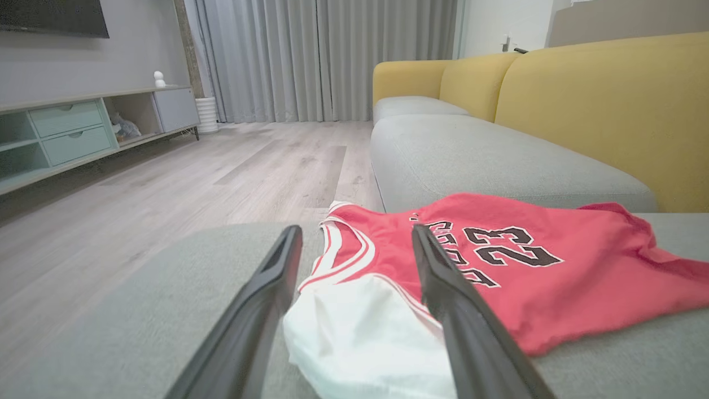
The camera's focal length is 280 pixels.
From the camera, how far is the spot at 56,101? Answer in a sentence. The estimated depth of the spot at 56,101 from the camera is 134 centimetres.
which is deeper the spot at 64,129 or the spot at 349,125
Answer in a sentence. When the spot at 64,129 and the spot at 349,125 are compared by camera distance, the farther is the spot at 349,125.
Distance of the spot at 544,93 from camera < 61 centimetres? no
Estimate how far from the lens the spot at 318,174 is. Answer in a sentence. Relative to the camera, the spot at 318,174 sits at a depth of 169 centimetres.
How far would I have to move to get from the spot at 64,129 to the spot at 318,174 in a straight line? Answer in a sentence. A straight line from the spot at 64,129 to the spot at 318,174 would be 137 centimetres long.
